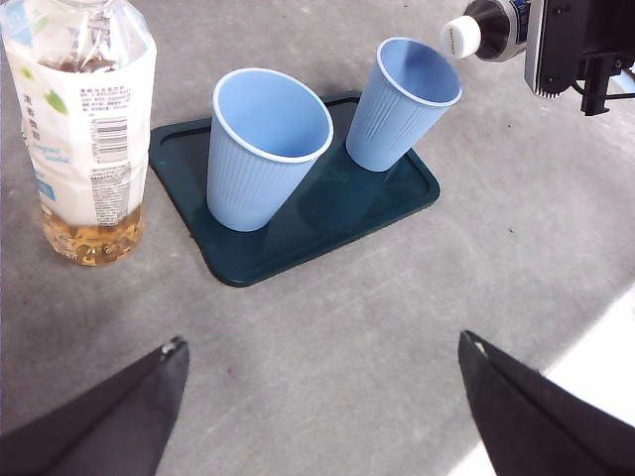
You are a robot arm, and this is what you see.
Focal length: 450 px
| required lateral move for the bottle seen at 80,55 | left |
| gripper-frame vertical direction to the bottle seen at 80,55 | up |
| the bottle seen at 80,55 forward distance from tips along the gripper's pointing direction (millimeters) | 100 |
